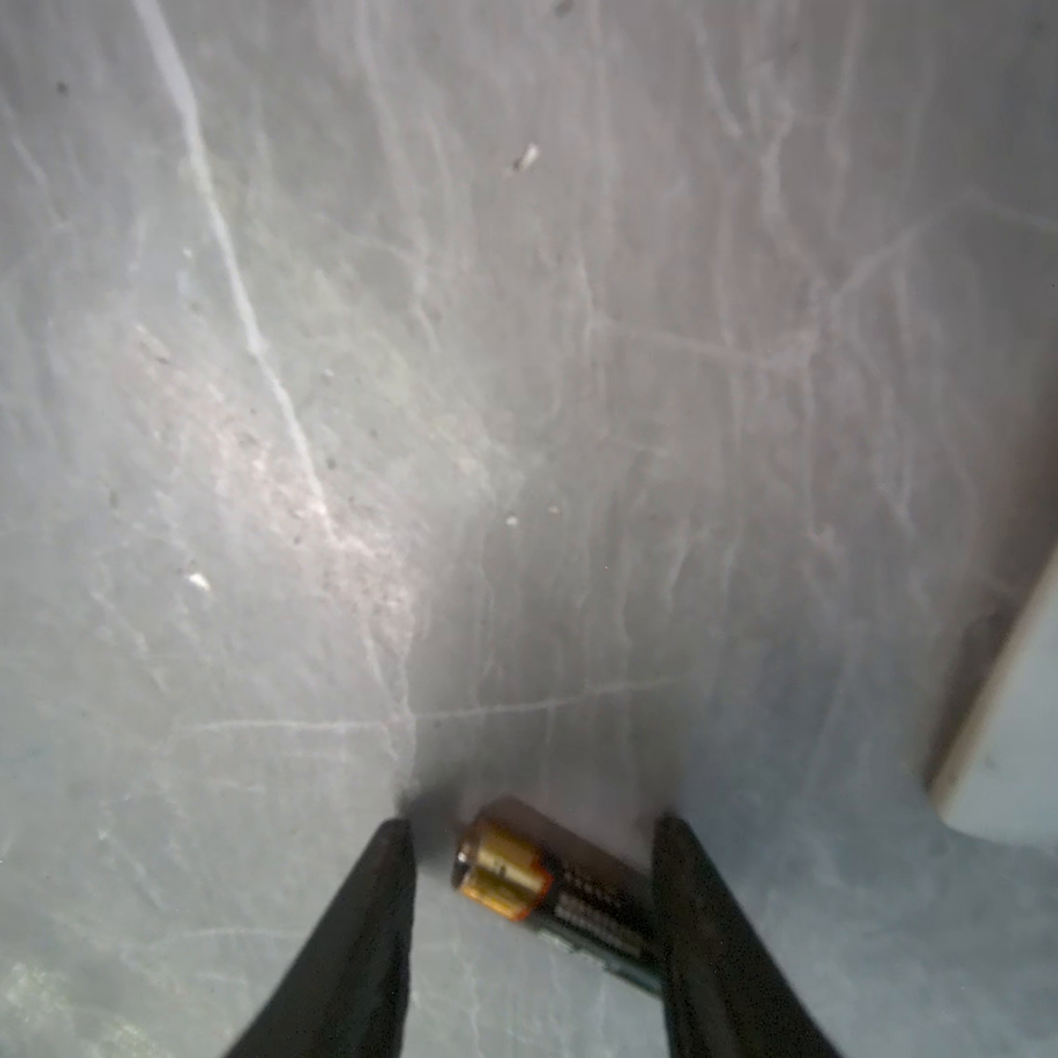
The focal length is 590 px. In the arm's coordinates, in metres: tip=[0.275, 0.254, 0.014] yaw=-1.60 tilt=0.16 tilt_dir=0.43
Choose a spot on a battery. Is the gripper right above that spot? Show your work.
Battery: at (521, 880)
Where the gripper would land: (535, 851)
Offset right in the picture: about -0.002 m
Offset up in the picture: about -0.003 m
Picture right, in the arm's axes = (cos(yaw), sin(yaw)) = (cos(-1.60), sin(-1.60)) = (-0.029, -1.000)
Picture up, in the arm's axes = (-sin(yaw), cos(yaw)) = (1.000, -0.029)
Move = offset right * picture right + offset up * picture up = -0.002 * (-0.029, -1.000) + (-0.003) * (1.000, -0.029) = (-0.003, 0.002) m
Goal = tip + move = (0.275, 0.254) + (-0.003, 0.002) = (0.272, 0.256) m
Length of the move = sqrt((-0.003)^2 + 0.002^2) = 0.004 m
Lined up (within 0.02 m)? 0.004 < 0.02, so yes
